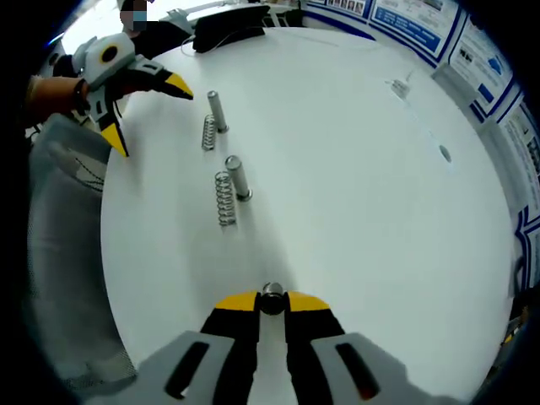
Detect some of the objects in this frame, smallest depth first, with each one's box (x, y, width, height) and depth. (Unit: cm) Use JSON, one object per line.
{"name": "metal spring", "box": [215, 171, 21, 55], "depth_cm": 17.3}
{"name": "metal spring", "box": [202, 115, 15, 36], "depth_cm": 19.2}

